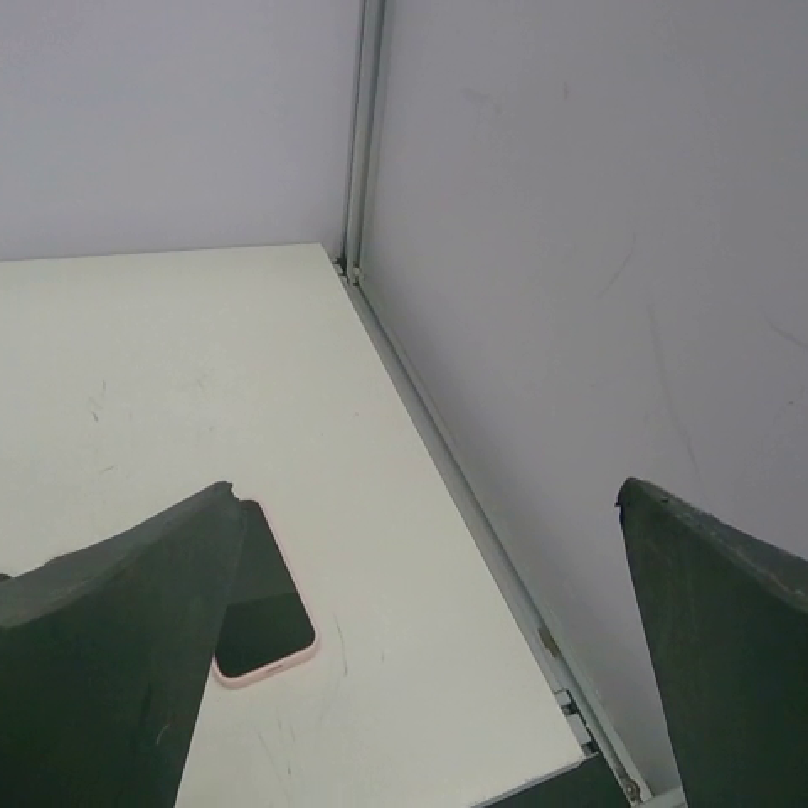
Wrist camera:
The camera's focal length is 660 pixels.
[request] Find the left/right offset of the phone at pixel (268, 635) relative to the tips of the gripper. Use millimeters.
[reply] Left by 121 mm.
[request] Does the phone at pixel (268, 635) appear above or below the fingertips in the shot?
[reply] Below.
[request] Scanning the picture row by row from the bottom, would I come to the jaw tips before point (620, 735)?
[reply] No.
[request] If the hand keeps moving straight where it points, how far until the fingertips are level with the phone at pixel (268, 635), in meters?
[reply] 0.096 m.
